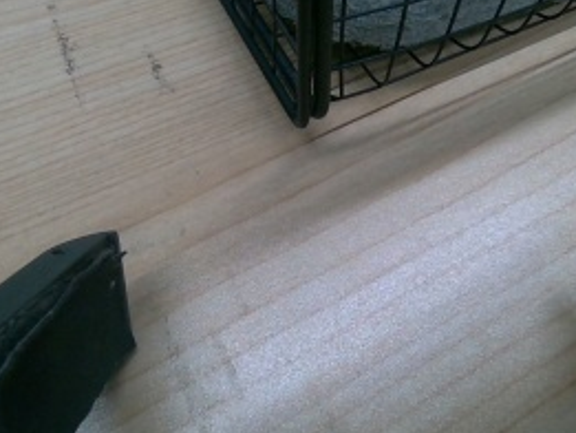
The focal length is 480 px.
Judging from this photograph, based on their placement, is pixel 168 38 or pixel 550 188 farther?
pixel 168 38

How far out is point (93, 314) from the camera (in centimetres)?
7.4

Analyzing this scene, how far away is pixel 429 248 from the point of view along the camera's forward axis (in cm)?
10.4

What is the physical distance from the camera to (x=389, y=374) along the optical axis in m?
0.093

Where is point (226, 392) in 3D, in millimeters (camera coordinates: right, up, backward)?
(-12, -34, -93)

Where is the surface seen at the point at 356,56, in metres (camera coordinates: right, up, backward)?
(0.018, 0.042, -0.124)

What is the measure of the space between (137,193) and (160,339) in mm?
35

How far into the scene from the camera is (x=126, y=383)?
9.4cm

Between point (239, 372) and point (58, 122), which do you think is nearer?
point (239, 372)

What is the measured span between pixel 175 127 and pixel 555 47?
10.6 cm

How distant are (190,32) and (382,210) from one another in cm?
7.6

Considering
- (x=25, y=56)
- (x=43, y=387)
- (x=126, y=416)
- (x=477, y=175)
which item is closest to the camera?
(x=43, y=387)

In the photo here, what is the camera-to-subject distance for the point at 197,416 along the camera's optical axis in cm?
9.1

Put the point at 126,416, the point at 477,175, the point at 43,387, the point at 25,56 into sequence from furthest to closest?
1. the point at 25,56
2. the point at 477,175
3. the point at 126,416
4. the point at 43,387

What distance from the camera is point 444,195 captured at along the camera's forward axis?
0.110 meters

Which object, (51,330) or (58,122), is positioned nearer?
(51,330)

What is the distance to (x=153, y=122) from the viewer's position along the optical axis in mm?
122

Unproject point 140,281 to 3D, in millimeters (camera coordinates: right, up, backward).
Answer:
(-32, -14, -104)

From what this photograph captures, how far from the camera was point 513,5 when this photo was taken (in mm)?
124

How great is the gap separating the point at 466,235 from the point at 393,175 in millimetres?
22

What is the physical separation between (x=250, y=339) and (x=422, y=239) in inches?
1.70

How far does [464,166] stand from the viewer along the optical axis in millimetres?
113

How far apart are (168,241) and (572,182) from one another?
0.095m
